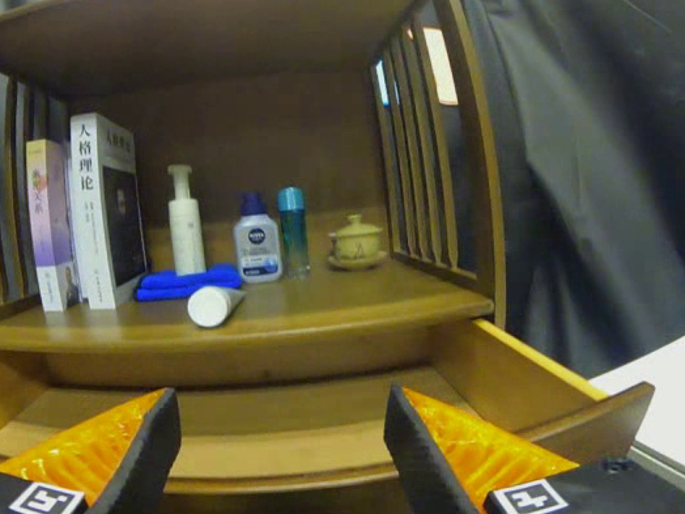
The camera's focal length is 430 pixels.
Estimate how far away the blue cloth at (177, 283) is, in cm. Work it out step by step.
Actual size ≈ 13.2 cm
Edge pixels: (138, 288), (241, 277)
Size in the image = sqrt((241 - 138)^2 + (288 - 277)^2) = 104 px
Depth = focal length * actual size / size in the image = 430 * 13.2 / 104 = 54.6 cm
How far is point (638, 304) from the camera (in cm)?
72.1
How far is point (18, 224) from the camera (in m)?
0.477
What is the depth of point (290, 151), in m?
0.685
